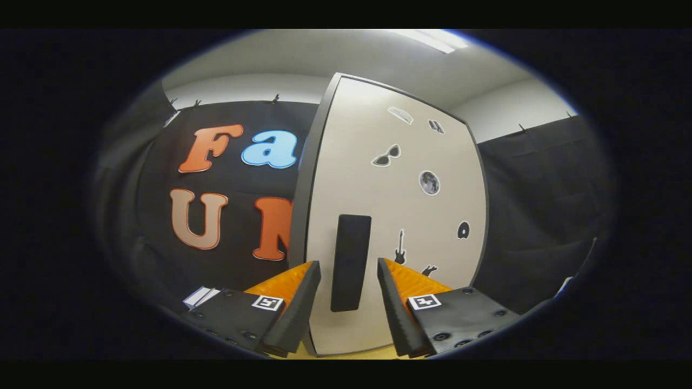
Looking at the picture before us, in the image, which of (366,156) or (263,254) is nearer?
(366,156)

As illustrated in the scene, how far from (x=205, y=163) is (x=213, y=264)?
557 mm

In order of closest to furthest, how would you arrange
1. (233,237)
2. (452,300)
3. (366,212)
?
(452,300) → (366,212) → (233,237)

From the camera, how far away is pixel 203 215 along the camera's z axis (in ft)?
1.943

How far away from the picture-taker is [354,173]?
242 millimetres

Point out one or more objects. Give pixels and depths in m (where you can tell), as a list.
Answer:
- guitar (399,252): 0.244 m
- moon-like disc (429,183)
- cabinet door (399,216)

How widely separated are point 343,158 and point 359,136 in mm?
55

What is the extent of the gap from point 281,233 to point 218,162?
0.519 m

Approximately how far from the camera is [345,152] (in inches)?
9.61

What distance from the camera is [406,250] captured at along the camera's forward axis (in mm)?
249

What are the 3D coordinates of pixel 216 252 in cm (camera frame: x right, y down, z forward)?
(-58.7, 25.4, 58.2)

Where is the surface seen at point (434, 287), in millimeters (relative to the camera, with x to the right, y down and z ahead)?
(55, 65, 94)

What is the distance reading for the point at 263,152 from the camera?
755 mm

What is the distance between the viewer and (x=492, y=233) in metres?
0.919

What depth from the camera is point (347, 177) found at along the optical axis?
0.237 meters

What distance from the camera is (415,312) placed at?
0.064m

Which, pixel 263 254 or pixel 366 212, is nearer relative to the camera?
pixel 366 212

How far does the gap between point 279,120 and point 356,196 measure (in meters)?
0.900
